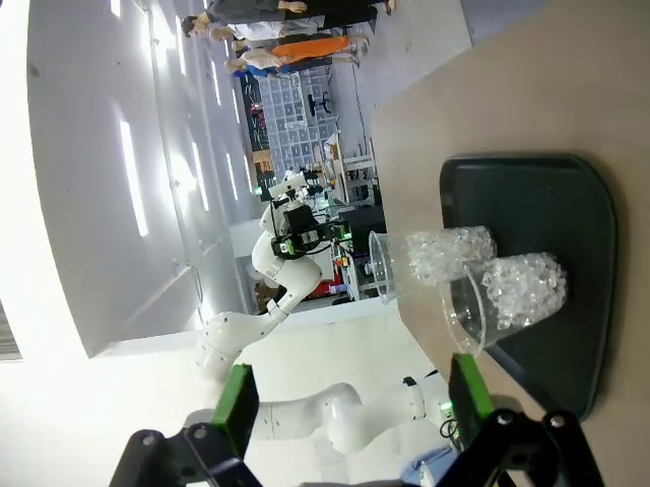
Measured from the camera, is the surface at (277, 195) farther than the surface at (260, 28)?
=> No
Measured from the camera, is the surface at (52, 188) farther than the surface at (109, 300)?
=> No
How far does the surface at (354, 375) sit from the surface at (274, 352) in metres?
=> Around 0.5 m
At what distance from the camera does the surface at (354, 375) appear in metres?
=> Around 2.0 m
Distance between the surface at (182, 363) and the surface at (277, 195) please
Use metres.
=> Around 1.6 m
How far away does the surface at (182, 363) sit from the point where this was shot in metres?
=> Around 2.0 m
